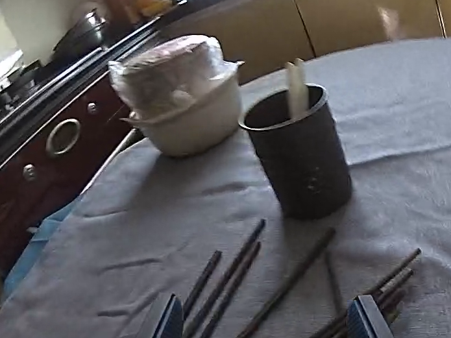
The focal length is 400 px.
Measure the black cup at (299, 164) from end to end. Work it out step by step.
Actual size ~ 12.4 cm
Edge pixels: (278, 92), (316, 218)
Size in the image = sqrt((316 - 278)**2 + (218 - 92)**2) = 132 px
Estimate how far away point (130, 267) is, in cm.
41.7
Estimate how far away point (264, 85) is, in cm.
71.5
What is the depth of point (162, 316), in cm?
10.6
